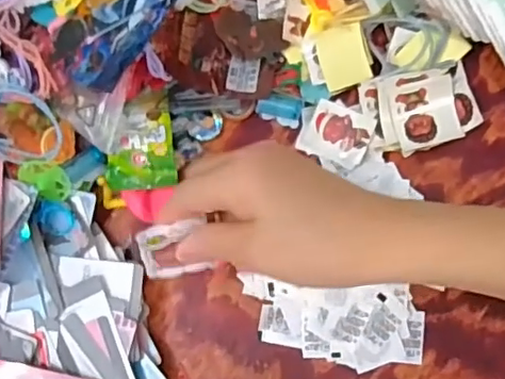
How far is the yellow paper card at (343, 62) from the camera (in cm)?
37.8
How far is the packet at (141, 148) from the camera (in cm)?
39.1
